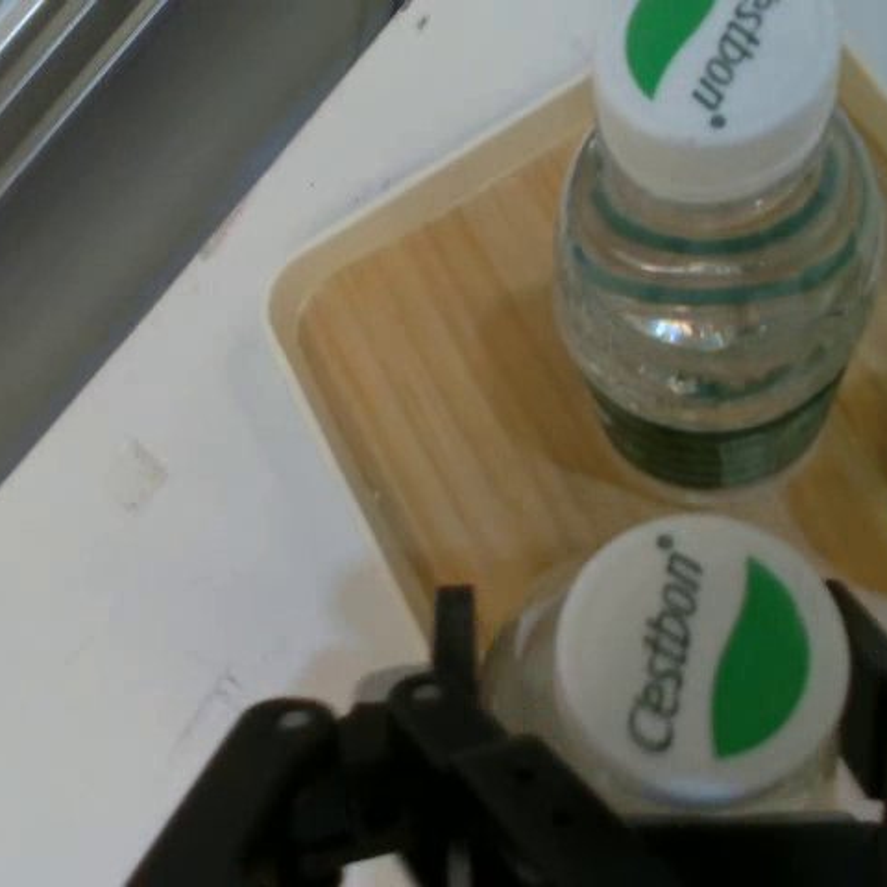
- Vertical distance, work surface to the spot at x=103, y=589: 0.0cm
